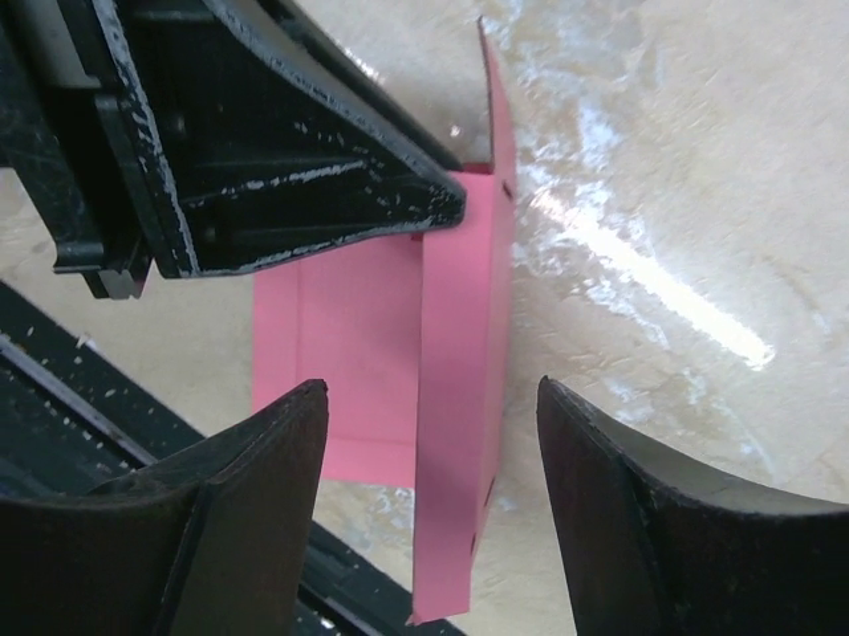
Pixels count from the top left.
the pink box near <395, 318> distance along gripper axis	8.6 cm.
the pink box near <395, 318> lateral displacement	1.8 cm left.
